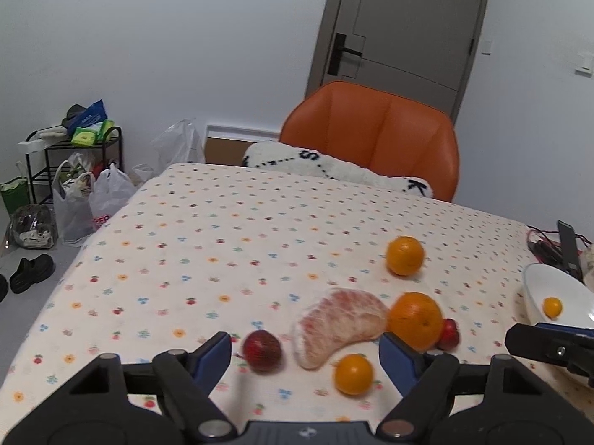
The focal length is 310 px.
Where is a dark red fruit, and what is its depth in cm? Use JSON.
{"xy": [262, 350], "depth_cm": 17.7}
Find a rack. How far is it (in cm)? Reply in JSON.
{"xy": [117, 139], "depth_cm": 138.6}
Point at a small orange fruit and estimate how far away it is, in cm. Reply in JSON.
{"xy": [415, 316], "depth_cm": 20.7}
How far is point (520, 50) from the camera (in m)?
0.956
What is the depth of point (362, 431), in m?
0.059
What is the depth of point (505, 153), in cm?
117.0
